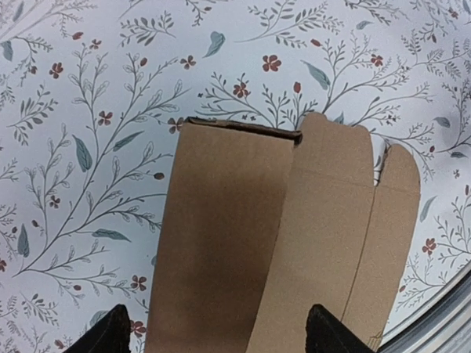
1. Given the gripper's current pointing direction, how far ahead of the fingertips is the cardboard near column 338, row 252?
3.8 inches
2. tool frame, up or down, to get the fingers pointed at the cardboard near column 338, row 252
down
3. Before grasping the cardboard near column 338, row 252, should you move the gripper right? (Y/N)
Y
